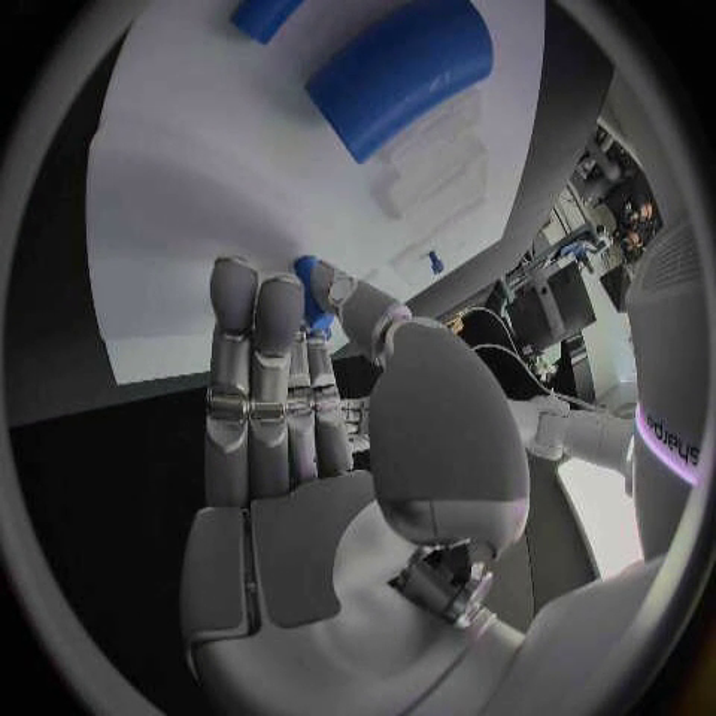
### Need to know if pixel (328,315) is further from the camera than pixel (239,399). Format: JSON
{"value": true}

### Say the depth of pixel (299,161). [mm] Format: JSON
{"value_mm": 74}

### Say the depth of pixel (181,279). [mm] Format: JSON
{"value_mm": 88}

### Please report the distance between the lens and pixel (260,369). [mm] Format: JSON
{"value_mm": 77}

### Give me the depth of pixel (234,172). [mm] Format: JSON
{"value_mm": 63}

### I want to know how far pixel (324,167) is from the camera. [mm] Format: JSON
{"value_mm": 82}

